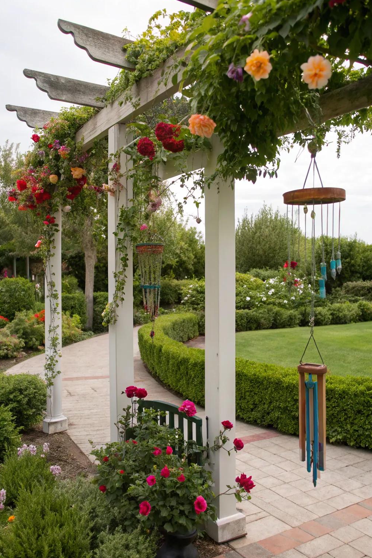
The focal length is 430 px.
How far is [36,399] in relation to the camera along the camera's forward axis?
4653mm

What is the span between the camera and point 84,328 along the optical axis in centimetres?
1283

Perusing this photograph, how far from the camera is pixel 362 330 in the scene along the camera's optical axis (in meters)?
11.1

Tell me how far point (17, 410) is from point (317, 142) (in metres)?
3.94

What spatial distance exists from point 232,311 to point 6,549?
168cm

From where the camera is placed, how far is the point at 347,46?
1538 mm

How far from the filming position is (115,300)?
10.5 feet

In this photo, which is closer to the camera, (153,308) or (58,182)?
(153,308)

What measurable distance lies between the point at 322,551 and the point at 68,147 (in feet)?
12.5

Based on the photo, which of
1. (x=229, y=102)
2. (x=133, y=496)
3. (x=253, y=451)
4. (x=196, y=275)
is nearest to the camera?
(x=229, y=102)

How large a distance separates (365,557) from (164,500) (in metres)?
1.27

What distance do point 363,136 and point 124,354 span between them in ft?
7.34

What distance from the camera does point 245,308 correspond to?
12.4 m

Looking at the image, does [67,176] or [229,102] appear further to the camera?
[67,176]

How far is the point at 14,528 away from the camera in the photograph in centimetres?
215

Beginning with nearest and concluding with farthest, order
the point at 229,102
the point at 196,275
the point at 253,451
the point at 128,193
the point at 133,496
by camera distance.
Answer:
the point at 229,102 < the point at 133,496 < the point at 128,193 < the point at 253,451 < the point at 196,275

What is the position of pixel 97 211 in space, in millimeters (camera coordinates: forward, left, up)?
(3923, 808, 617)

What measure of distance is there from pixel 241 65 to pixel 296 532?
109 inches

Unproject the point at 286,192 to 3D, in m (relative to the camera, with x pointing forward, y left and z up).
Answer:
(2.59, -0.60, 0.52)

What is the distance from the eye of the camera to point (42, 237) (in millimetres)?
4726

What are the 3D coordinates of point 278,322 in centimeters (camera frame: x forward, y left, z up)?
(1181, -253, -118)

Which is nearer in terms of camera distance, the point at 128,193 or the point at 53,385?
the point at 128,193

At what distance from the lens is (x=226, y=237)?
8.63 ft
